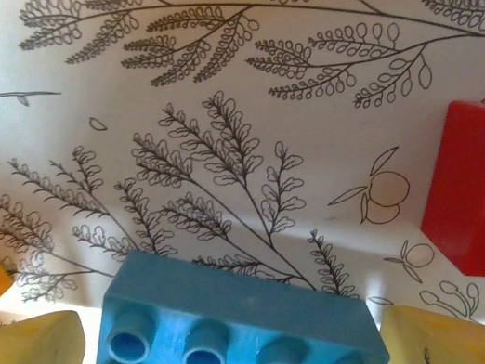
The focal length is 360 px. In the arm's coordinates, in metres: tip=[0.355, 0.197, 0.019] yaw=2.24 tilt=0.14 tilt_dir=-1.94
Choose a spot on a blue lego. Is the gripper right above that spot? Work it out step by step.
Blue lego: at (234, 331)
Going straight down, the gripper lands at: (232, 325)
Error right in the picture ≈ 0.001 m
Error up in the picture ≈ 0.008 m
Picture right, in the arm's axes = (cos(yaw), sin(yaw)) = (cos(2.24), sin(2.24)) = (-0.620, 0.784)
Picture up, in the arm's axes = (-sin(yaw), cos(yaw)) = (-0.784, -0.620)
Move = error right · picture right + error up · picture up = 0.001 · (-0.620, 0.784) + 0.008 · (-0.784, -0.620) = (-0.007, -0.004) m
Goal = tip + move = (0.355, 0.197) + (-0.007, -0.004) = (0.348, 0.193) m
Distance to move = √((-0.007)² + (-0.004)²) = 0.008 m
Lined up (within 0.02 m)? 0.008 < 0.02, so yes
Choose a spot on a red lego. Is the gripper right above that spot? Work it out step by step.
Red lego: at (476, 197)
Going straight down, the gripper lands at: (232, 325)
Error right in the picture ≈ 0.048 m
Error up in the picture ≈ 0.038 m
Picture right, in the arm's axes = (cos(yaw), sin(yaw)) = (cos(2.24), sin(2.24)) = (-0.620, 0.784)
Picture up, in the arm's axes = (-sin(yaw), cos(yaw)) = (-0.784, -0.620)
Move = error right · picture right + error up · picture up = 0.048 · (-0.620, 0.784) + 0.038 · (-0.784, -0.620) = (-0.060, 0.014) m
Goal = tip + move = (0.355, 0.197) + (-0.060, 0.014) = (0.295, 0.211) m
Distance to move = √((-0.060)² + 0.014²) = 0.062 m
Lined up (within 0.02 m)? 0.062 ≥ 0.02, so no
